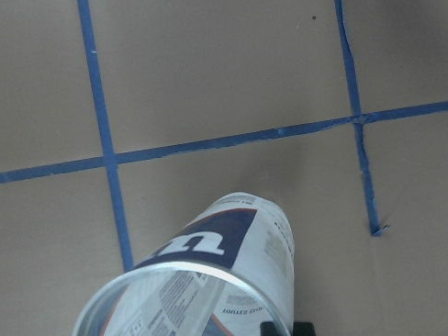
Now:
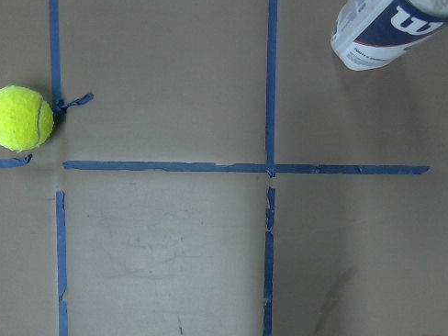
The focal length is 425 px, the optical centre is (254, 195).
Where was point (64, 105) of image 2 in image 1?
out of view
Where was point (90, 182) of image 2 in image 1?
out of view
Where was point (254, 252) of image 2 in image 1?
out of view
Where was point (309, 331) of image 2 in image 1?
out of view
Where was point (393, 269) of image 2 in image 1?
out of view
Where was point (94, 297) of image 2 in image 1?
out of view
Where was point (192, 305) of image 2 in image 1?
out of view
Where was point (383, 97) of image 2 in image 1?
hidden
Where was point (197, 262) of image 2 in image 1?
out of view
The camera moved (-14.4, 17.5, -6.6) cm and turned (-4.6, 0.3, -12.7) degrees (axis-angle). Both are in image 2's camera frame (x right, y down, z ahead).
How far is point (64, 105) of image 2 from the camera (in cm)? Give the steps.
Match in image 1: out of view, so can't triangulate
Estimated depth ≈ 47.3 cm
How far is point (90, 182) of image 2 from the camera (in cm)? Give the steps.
Match in image 1: out of view, so can't triangulate
Estimated depth ≈ 48.4 cm
